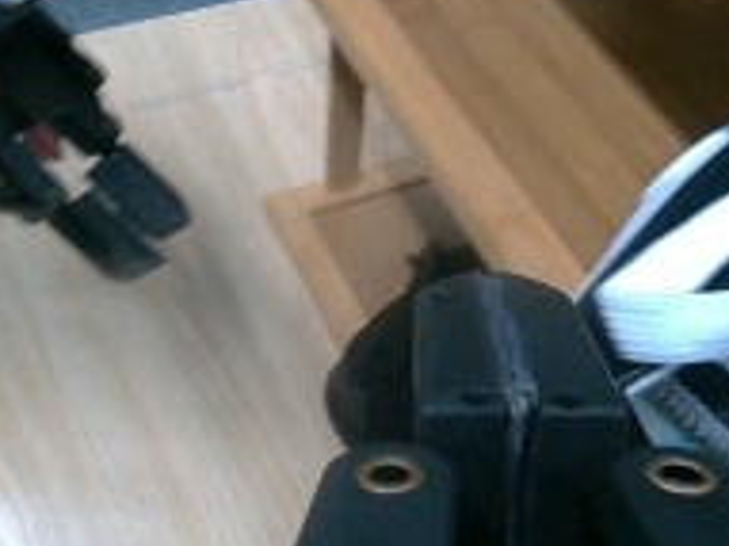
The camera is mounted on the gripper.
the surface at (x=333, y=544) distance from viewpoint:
6.5 cm
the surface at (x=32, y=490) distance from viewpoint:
37.8 cm
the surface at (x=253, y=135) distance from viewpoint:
52.4 cm
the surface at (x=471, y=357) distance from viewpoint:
9.1 cm
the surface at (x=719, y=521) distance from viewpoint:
6.6 cm
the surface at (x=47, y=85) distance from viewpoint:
32.1 cm
